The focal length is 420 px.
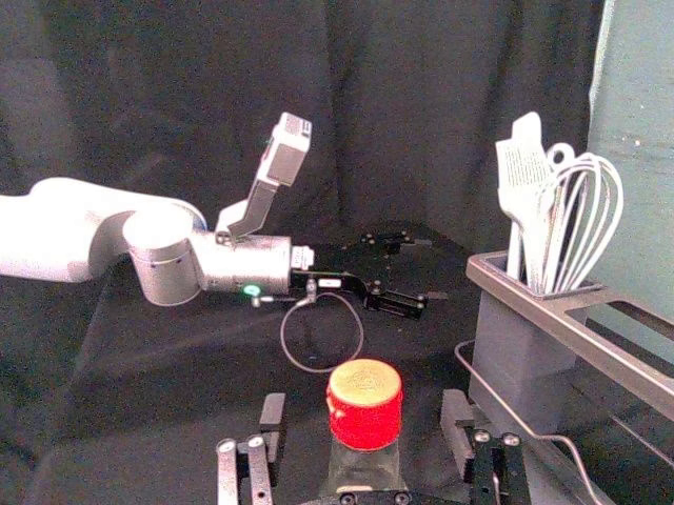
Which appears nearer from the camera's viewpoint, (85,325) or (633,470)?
(633,470)

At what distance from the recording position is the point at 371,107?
77.0 cm

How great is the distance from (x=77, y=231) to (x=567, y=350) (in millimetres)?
404

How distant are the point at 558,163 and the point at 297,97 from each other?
1.786 ft

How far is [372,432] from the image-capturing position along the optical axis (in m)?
0.154

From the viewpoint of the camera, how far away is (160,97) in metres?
0.698

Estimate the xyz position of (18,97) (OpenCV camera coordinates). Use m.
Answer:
(-0.515, -0.254, 0.666)

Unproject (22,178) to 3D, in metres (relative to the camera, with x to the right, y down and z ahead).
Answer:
(-0.547, -0.131, 0.717)

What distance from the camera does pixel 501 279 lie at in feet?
0.884

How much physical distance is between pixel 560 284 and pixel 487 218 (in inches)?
26.42

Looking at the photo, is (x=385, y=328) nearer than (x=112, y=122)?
Yes

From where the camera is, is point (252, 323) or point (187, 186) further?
point (187, 186)

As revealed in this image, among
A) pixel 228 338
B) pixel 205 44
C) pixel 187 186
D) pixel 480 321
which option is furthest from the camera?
pixel 187 186

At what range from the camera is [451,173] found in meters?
0.850

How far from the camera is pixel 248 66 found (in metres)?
0.701

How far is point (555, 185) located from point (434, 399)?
0.780ft

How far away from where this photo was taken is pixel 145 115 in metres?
0.706

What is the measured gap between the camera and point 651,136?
69.9 centimetres

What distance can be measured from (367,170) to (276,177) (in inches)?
20.71

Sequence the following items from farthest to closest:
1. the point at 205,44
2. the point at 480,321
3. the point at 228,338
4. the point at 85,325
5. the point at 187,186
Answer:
the point at 85,325 > the point at 187,186 > the point at 205,44 > the point at 228,338 > the point at 480,321

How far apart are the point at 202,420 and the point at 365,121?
1.957 ft

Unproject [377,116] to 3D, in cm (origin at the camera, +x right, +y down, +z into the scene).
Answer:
(7.8, -25.8, 77.9)

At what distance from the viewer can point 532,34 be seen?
0.746 meters
